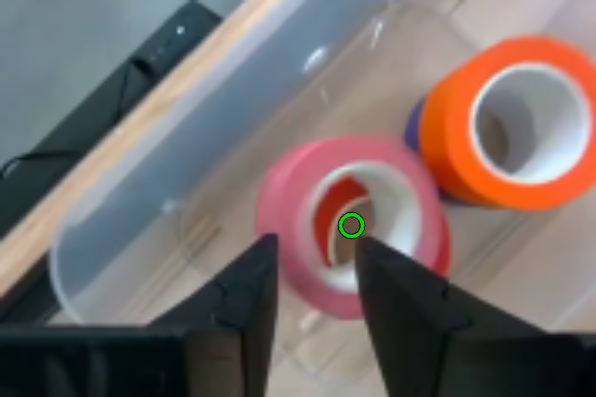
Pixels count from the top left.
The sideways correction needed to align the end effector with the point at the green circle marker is two centimetres to the right.
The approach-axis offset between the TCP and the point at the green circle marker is six centimetres.
